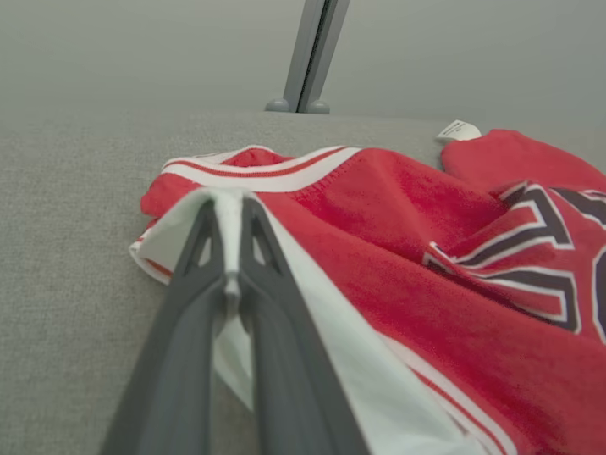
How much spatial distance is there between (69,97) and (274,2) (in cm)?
32.5

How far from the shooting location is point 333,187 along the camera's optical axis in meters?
0.200

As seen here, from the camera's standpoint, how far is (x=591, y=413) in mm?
163

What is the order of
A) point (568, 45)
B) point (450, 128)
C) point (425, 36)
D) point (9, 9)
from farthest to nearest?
1. point (568, 45)
2. point (425, 36)
3. point (9, 9)
4. point (450, 128)

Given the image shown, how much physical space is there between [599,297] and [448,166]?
15.7cm

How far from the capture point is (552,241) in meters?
0.166

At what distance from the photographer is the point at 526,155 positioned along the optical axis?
0.339 metres

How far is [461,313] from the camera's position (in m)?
0.163

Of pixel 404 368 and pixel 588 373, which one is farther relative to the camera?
pixel 588 373

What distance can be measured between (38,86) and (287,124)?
0.416 metres

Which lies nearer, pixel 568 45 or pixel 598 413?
pixel 598 413

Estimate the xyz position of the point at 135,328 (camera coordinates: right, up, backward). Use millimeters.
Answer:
(-69, -42, -167)

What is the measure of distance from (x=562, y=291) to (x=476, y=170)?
162 millimetres

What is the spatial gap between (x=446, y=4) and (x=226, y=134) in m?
0.484

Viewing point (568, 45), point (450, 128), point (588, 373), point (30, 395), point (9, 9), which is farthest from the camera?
point (568, 45)

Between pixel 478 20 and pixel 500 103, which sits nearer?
pixel 478 20

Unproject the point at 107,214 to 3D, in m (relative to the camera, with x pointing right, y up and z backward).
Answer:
(-0.105, 0.006, -0.209)

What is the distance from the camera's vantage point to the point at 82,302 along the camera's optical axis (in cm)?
16.8

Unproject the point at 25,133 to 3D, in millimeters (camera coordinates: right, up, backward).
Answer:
(-190, 64, -255)

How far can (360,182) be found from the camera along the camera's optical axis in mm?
199

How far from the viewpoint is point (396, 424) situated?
0.464 feet

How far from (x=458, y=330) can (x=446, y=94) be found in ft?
2.138

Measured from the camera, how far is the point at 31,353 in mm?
148
